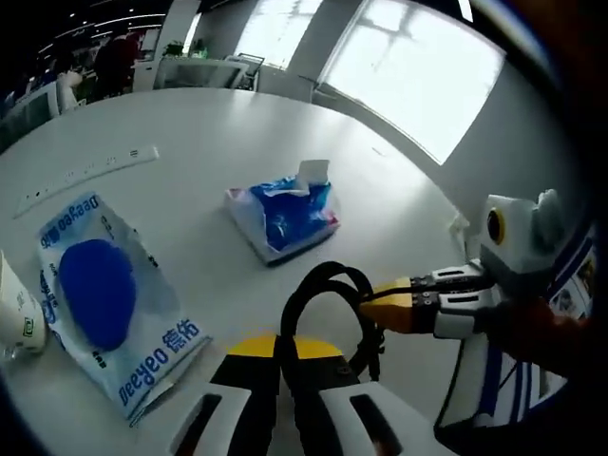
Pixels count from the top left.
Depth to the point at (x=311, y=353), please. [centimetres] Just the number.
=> 8.4
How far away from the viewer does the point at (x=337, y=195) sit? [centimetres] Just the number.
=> 35.6
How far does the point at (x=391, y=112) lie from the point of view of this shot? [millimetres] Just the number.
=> 1517
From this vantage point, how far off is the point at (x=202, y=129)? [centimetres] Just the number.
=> 35.6
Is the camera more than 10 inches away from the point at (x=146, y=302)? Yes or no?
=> No
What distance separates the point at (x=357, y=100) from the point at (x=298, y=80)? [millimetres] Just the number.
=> 964
